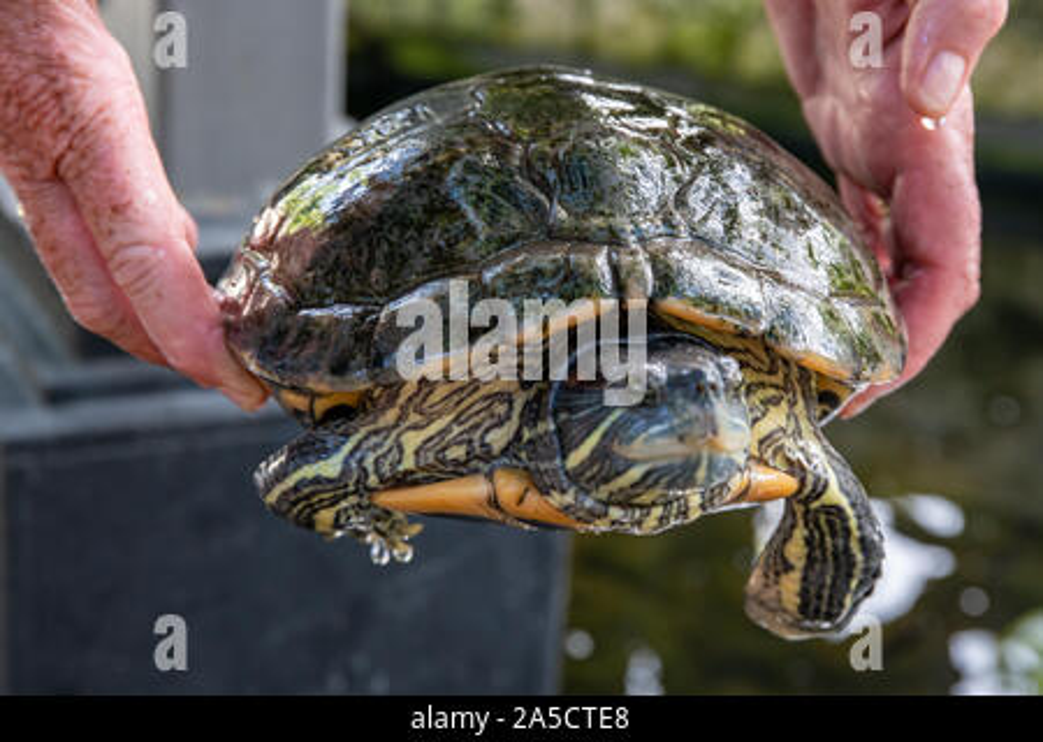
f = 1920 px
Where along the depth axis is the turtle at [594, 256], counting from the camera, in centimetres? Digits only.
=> 46.7
